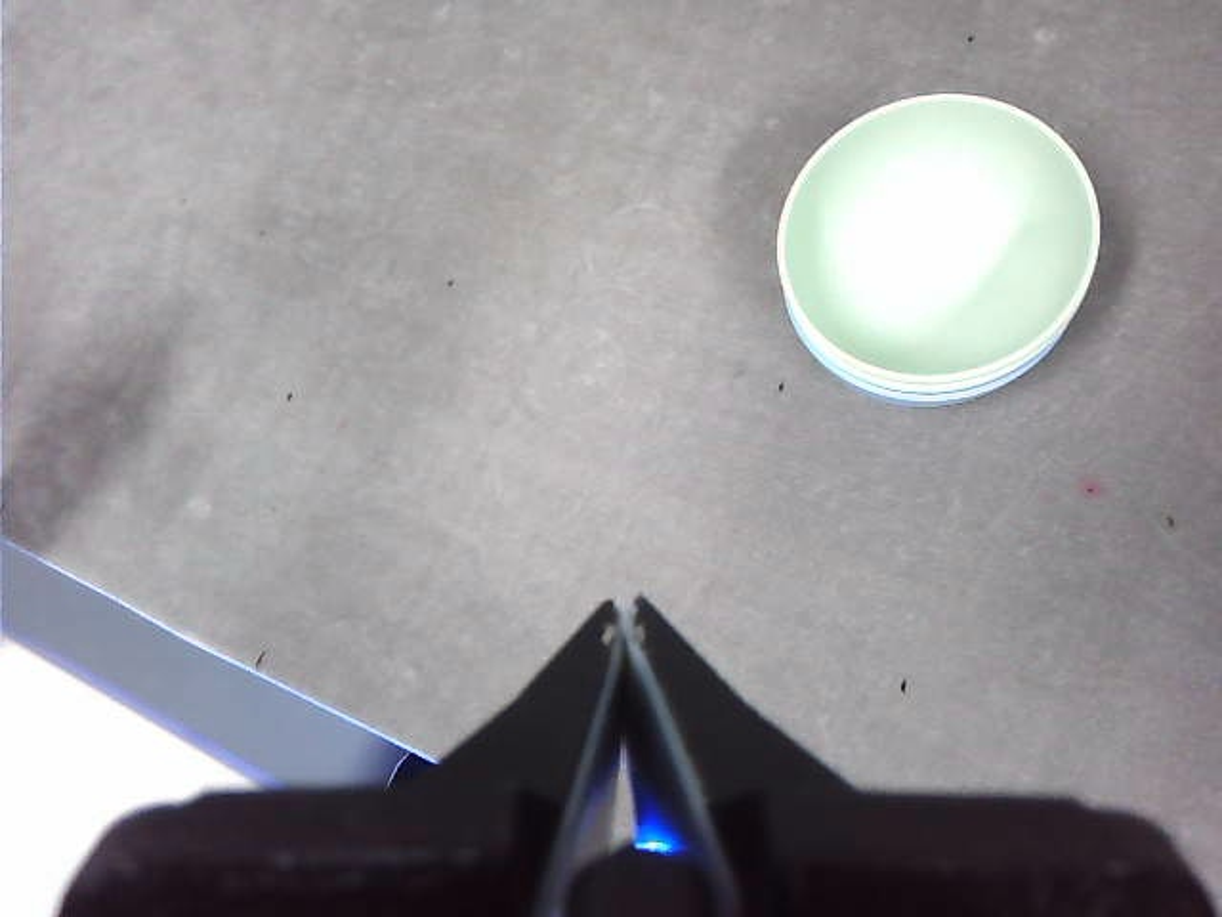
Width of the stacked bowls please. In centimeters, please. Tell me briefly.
13.6 centimetres, roughly.
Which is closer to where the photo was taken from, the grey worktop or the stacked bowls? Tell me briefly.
The closer one is the stacked bowls.
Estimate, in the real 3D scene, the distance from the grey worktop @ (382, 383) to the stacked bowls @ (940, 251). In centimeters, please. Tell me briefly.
Around 32.4 centimetres, point to point.
